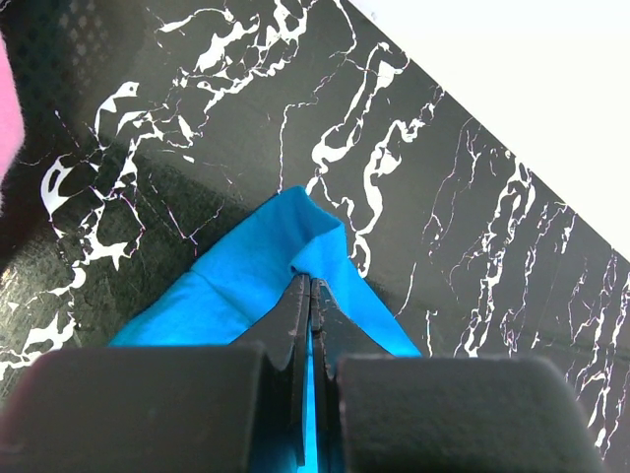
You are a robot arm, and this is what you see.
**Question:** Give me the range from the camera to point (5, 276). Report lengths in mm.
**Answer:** 177

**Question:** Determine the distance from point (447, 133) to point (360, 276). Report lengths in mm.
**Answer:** 133

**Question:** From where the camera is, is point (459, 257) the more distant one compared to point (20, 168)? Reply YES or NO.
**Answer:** YES.

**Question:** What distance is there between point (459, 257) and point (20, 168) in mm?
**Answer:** 286

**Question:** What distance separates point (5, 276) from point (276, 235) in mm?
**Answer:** 132

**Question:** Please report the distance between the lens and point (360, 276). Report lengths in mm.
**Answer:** 261

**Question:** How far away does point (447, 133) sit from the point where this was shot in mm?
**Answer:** 296

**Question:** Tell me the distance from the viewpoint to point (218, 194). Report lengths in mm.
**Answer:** 219

